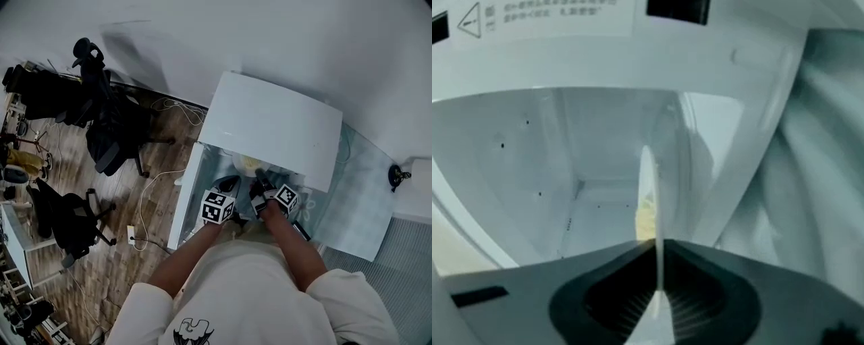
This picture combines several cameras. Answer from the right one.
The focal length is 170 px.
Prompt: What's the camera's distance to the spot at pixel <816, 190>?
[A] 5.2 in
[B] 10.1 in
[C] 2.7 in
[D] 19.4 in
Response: C

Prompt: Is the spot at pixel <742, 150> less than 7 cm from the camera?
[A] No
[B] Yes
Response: A

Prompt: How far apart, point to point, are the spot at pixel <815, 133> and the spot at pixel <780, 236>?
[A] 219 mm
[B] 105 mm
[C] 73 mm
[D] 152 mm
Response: C

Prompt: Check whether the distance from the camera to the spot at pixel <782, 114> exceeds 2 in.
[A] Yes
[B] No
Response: A

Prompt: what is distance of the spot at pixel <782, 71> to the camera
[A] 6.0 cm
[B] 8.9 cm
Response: A

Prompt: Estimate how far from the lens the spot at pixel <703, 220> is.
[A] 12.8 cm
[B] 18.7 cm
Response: A

